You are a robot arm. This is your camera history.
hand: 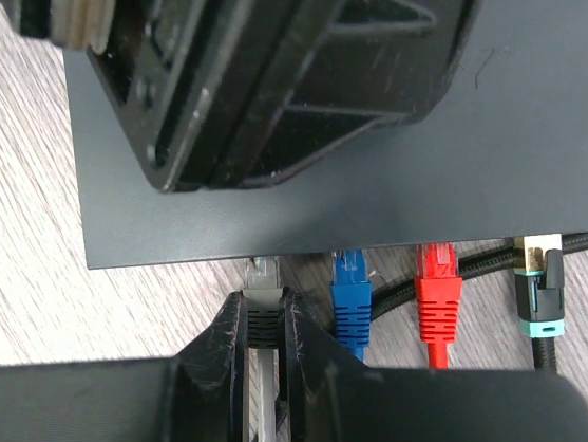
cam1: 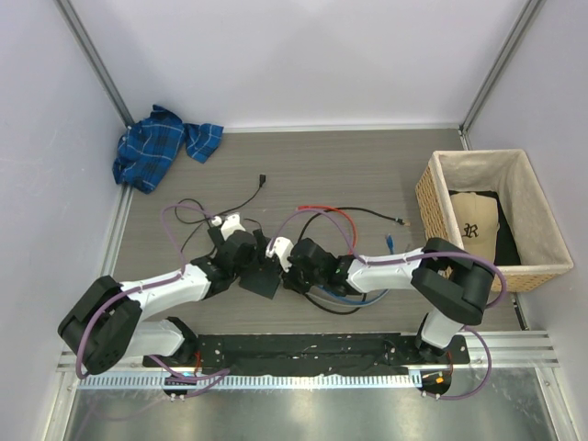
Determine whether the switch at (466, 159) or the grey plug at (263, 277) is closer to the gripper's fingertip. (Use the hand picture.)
grey plug
